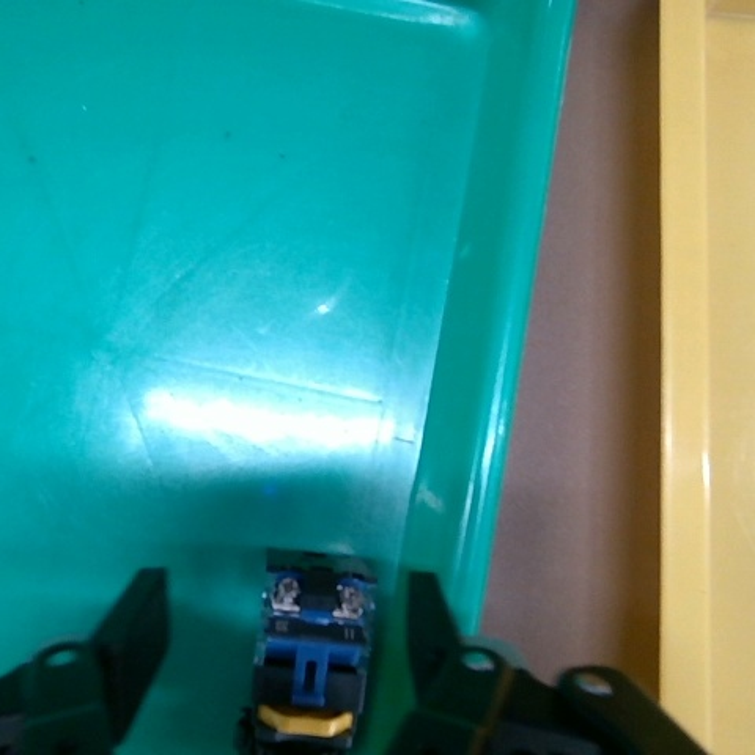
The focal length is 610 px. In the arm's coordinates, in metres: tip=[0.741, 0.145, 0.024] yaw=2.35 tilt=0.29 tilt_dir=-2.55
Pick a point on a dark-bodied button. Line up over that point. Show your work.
Dark-bodied button: pixel (313, 661)
Spot straight below the gripper: (291, 601)
Offset right in the picture ≈ 0.006 m
Offset up in the picture ≈ -0.013 m
Picture right, in the arm's axes = (cos(yaw), sin(yaw)) = (cos(2.35), sin(2.35)) = (-0.703, 0.711)
Picture up, in the arm's axes = (-sin(yaw), cos(yaw)) = (-0.711, -0.703)
Move = offset right × picture right + offset up × picture up = 0.006 × (-0.703, 0.711) + (-0.013) × (-0.711, -0.703) = (0.005, 0.013) m
New position = tip + move = (0.741, 0.145) + (0.005, 0.013) = (0.746, 0.158) m
Length of the move = √(0.005² + 0.013²) = 0.014 m
Lined up before the move (within 0.02 m)? 0.014 < 0.02, so yes
